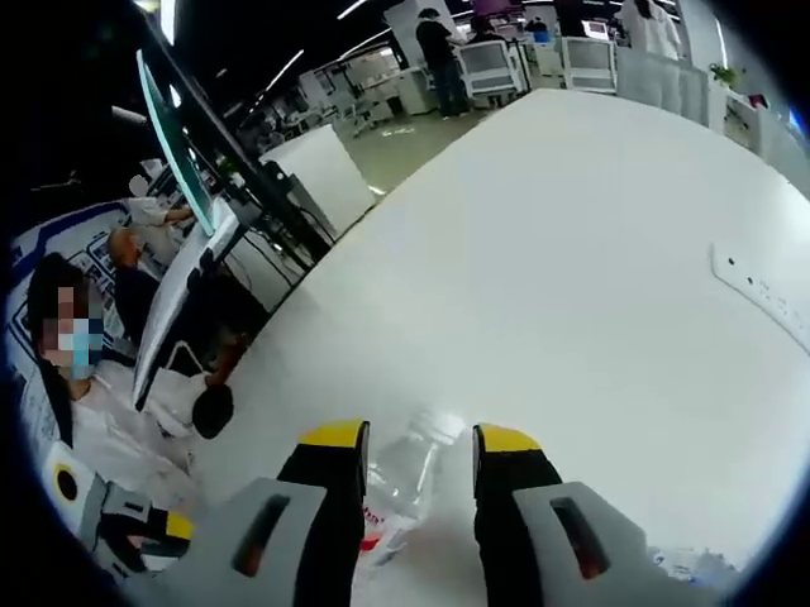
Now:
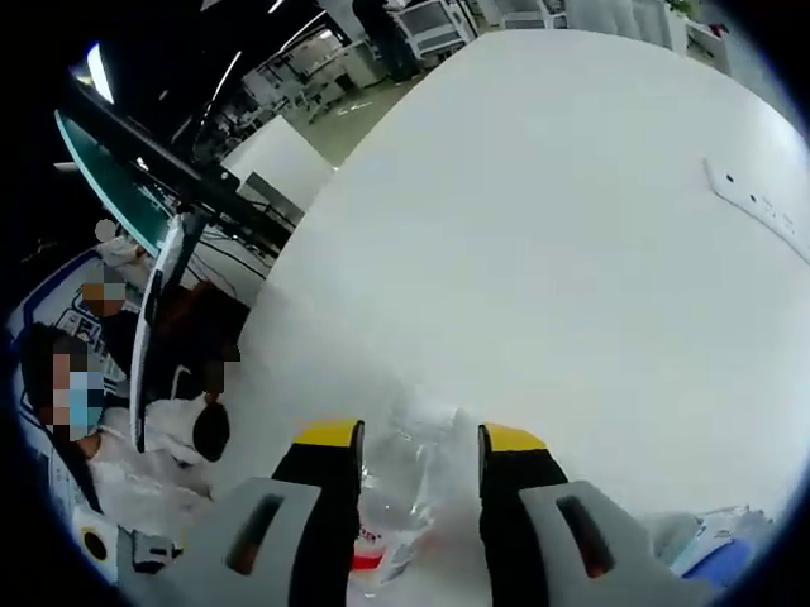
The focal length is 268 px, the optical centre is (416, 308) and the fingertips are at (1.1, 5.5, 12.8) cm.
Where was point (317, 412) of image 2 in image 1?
[327, 413]
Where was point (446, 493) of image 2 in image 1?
[438, 493]
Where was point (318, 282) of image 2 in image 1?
[351, 297]
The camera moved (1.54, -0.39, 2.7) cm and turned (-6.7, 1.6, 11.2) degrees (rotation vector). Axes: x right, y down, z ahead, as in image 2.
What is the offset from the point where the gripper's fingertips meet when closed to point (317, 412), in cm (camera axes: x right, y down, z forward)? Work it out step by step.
In image 1: (327, 413)
Lens distortion: too large to triangulate
Depth ≈ 19.9 cm
Right of the camera ≈ -8.3 cm
Down from the camera ≈ 8.7 cm
Offset = (right, down, depth) − fingertips = (-8.3, 8.7, 19.9) − (1.1, 5.5, 12.8) = (-9.4, 3.2, 7.1) cm
Between the fingers? no
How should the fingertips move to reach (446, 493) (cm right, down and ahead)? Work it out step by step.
In image 1: (438, 493)
Lens distortion: too large to triangulate
Depth ≈ 13.4 cm
Right of the camera ≈ 1.8 cm
Down from the camera ≈ 11.4 cm
Offset = (right, down, depth) − fingertips = (1.8, 11.4, 13.4) − (1.1, 5.5, 12.8) = (0.7, 5.9, 0.6) cm
Between the fingers? no
